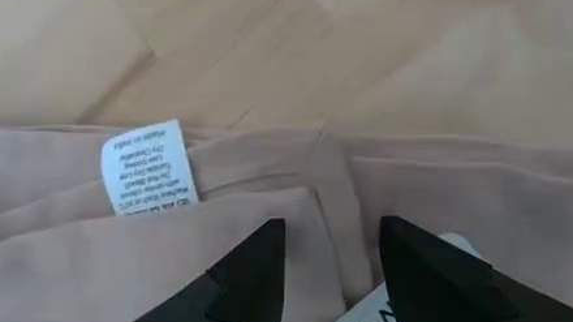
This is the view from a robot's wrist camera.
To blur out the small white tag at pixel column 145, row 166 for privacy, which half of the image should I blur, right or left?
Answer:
left
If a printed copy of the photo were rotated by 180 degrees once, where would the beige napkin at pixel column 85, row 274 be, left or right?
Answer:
right
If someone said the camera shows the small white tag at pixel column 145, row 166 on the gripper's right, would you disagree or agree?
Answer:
disagree
